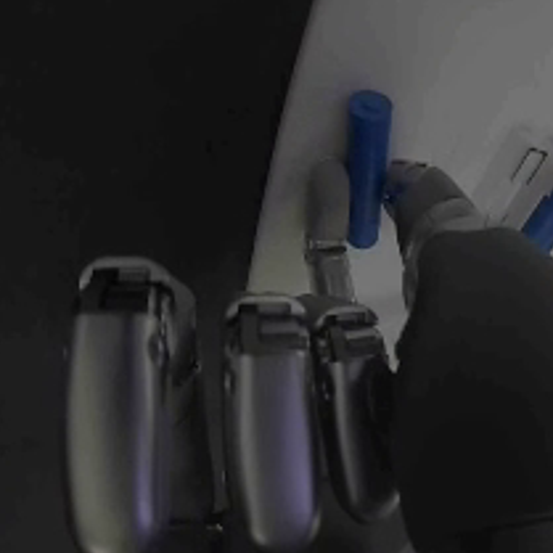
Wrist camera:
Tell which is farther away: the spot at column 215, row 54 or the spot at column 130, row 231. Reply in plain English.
When the spot at column 215, row 54 and the spot at column 130, row 231 are compared by camera distance, the farther is the spot at column 130, row 231.
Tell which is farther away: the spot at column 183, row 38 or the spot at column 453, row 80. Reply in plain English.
When the spot at column 183, row 38 and the spot at column 453, row 80 are compared by camera distance, the farther is the spot at column 453, row 80.
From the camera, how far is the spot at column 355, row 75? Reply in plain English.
In this image, the depth of the spot at column 355, row 75 is roughly 10.4 cm.
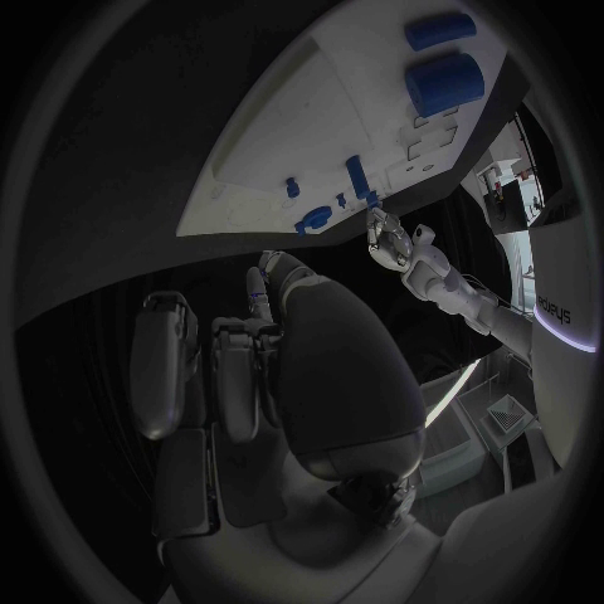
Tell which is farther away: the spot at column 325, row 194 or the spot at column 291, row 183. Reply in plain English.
When the spot at column 325, row 194 and the spot at column 291, row 183 are compared by camera distance, the farther is the spot at column 325, row 194.
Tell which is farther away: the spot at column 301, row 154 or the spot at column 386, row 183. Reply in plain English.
When the spot at column 301, row 154 and the spot at column 386, row 183 are compared by camera distance, the farther is the spot at column 386, row 183.
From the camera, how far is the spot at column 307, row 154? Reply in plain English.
In this image, the depth of the spot at column 307, row 154 is roughly 12.6 cm.
